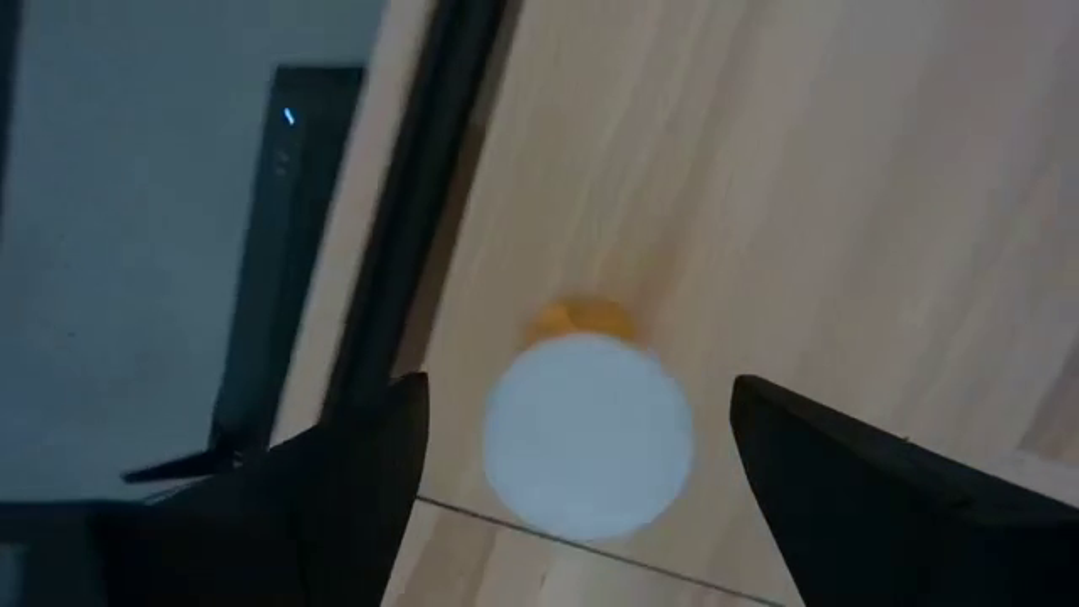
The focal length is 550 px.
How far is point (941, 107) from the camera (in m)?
0.158
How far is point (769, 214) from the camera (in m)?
0.167
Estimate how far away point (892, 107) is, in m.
0.158
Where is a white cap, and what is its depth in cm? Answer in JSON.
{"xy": [587, 435], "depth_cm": 11.6}
